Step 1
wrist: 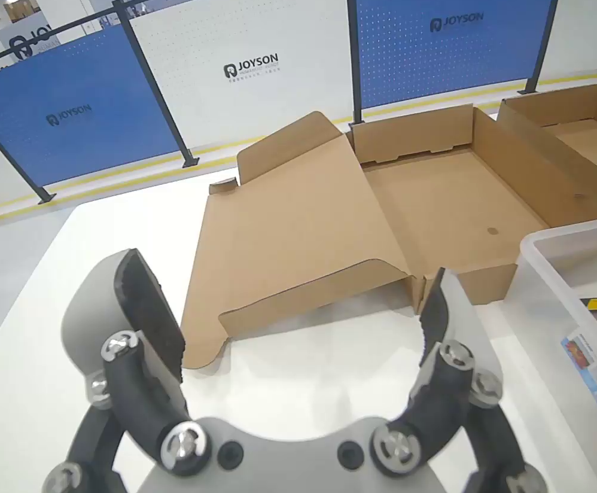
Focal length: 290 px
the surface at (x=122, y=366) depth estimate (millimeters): 74
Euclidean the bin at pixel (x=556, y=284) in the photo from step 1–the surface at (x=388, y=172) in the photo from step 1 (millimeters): 326
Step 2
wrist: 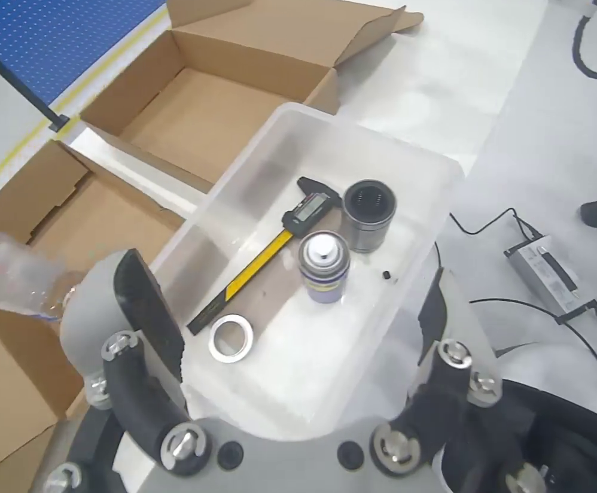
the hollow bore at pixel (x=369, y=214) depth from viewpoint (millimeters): 276
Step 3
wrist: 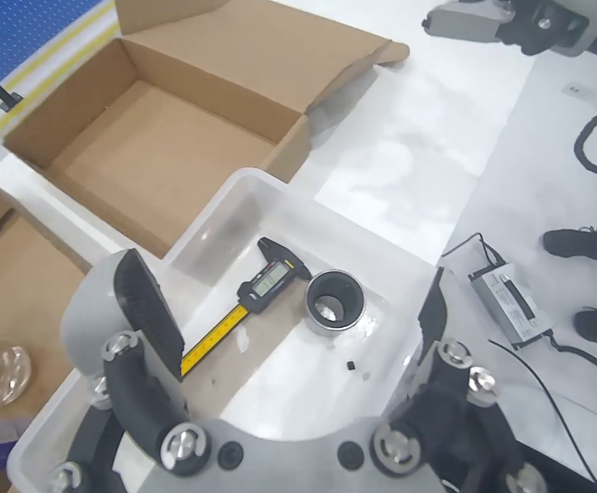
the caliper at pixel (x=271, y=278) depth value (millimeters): 301
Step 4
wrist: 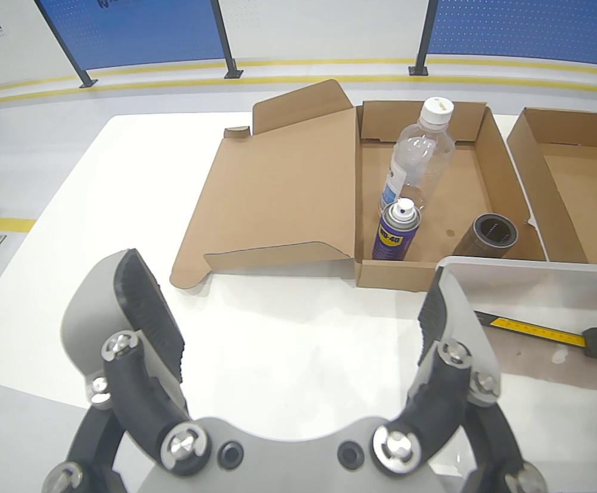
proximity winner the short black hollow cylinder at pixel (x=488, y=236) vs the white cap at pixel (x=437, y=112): white cap
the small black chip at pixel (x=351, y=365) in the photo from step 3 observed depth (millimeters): 280
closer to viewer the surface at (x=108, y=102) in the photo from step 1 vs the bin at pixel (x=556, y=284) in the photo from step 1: bin at pixel (x=556, y=284) in the photo from step 1
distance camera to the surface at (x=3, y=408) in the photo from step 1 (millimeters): 308
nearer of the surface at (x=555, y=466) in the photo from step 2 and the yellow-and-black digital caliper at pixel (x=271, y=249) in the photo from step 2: yellow-and-black digital caliper at pixel (x=271, y=249) in the photo from step 2
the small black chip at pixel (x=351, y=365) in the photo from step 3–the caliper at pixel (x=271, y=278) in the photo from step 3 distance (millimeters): 117
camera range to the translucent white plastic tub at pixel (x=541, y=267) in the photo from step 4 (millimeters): 284
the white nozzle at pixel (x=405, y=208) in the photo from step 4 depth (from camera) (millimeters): 315
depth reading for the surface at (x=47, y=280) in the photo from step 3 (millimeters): 321
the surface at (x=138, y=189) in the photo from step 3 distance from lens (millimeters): 364
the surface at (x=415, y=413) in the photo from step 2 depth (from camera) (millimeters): 70
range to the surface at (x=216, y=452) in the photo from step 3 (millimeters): 59
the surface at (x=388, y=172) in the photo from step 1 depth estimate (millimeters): 493
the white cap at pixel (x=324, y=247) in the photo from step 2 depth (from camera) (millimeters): 217
